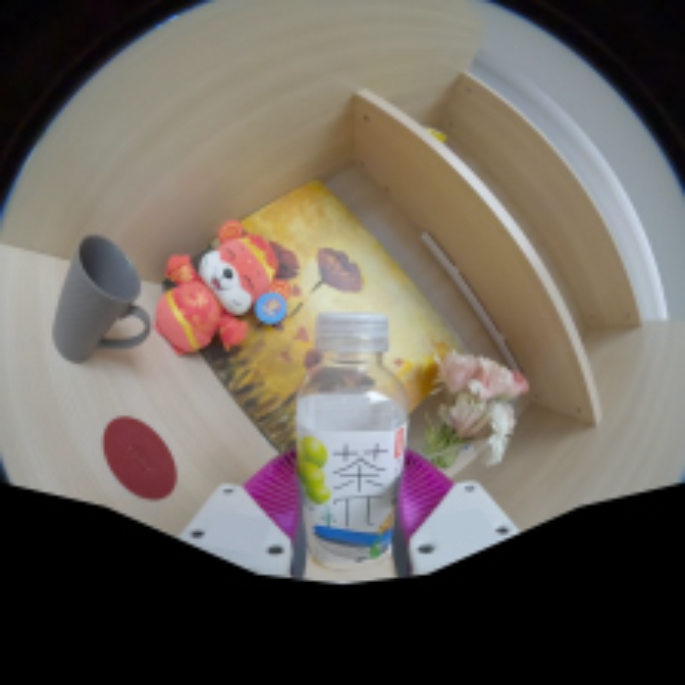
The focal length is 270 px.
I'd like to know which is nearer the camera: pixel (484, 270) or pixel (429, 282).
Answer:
Pixel (484, 270) is closer.
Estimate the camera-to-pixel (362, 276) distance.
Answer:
Around 50 centimetres.
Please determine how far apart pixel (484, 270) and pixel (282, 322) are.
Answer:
Close to 38 centimetres.
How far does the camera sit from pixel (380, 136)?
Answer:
Its depth is about 37 centimetres.
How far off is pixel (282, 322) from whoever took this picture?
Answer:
It's 46 centimetres away.
